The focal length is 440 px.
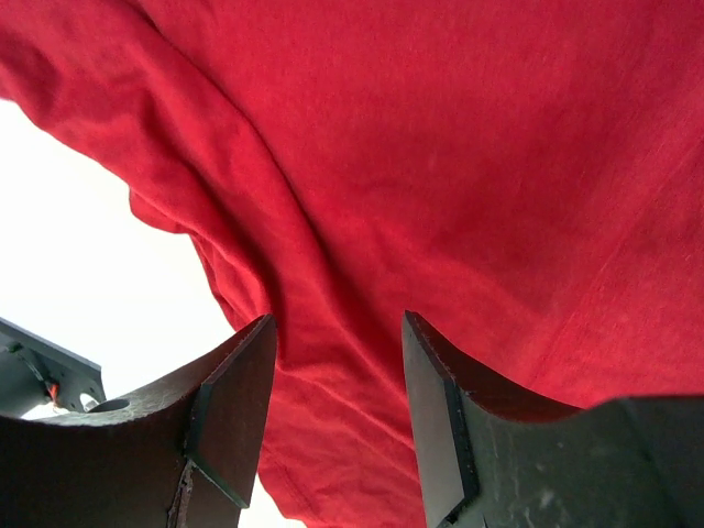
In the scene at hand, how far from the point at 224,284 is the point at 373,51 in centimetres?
13.4

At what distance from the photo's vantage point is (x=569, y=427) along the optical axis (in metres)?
0.04

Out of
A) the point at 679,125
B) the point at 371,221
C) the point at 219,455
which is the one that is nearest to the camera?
the point at 219,455

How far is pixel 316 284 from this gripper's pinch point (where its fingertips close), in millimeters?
58

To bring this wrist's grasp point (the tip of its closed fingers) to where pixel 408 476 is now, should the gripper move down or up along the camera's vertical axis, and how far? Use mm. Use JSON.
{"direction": "down", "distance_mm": 100}

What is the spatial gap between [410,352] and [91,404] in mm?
394

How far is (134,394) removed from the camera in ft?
0.27

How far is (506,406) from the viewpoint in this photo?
71 millimetres

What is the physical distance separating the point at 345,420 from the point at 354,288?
8.6cm

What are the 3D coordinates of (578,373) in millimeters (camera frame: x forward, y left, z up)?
(172, -89, -42)

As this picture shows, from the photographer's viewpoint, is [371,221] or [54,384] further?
[54,384]

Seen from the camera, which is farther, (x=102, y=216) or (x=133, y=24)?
(x=102, y=216)

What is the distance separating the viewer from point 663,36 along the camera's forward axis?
117 mm

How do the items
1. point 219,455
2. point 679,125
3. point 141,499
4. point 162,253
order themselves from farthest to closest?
point 162,253
point 679,125
point 219,455
point 141,499

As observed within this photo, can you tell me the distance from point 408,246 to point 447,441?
115 mm

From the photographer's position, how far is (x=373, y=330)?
0.681ft

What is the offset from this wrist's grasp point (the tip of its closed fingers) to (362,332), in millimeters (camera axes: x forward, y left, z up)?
(57, -9, -12)

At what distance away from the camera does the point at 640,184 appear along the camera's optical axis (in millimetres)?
130

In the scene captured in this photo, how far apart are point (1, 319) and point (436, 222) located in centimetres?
44.8

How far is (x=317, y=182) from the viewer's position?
0.628ft

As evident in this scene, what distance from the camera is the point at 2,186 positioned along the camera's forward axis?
31.6cm

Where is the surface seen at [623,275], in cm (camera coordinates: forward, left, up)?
(14.7, -9.1, -0.3)

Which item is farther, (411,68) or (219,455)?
(411,68)

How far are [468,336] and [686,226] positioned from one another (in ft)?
0.29

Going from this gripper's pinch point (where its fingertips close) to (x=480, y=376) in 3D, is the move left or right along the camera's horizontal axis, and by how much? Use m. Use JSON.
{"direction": "right", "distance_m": 0.031}

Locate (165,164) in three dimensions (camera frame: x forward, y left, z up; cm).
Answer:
(19.3, 8.4, 4.6)

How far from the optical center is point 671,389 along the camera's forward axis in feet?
0.53
